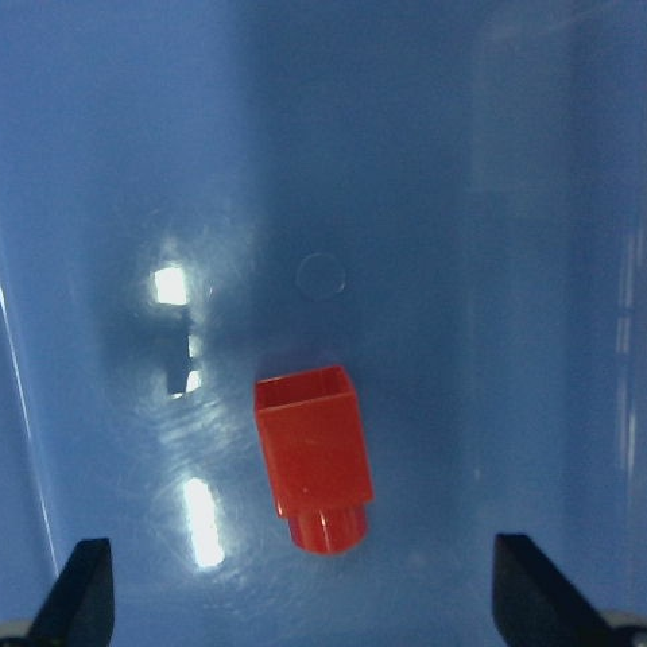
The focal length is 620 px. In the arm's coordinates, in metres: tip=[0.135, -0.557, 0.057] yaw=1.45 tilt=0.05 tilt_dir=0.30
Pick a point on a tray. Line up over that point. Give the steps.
Tray: at (84, 202)
Where the gripper would land: (289, 498)
Offset right in the image: about -0.062 m
Offset up in the image: about 0.091 m
Image right, in the arm's axes = (cos(yaw), sin(yaw)) = (cos(1.45), sin(1.45)) = (0.121, 0.993)
Image up, in the arm's axes = (-sin(yaw), cos(yaw)) = (-0.993, 0.121)
Move = offset right * image right + offset up * image up = -0.062 * (0.121, 0.993) + 0.091 * (-0.993, 0.121) = (-0.098, -0.051) m
Target = tip + move = (0.135, -0.557) + (-0.098, -0.051) = (0.037, -0.608) m
Length of the move = sqrt((-0.098)^2 + (-0.051)^2) = 0.110 m
Lined up already (within 0.02 m)? 0.110 >= 0.02, so no
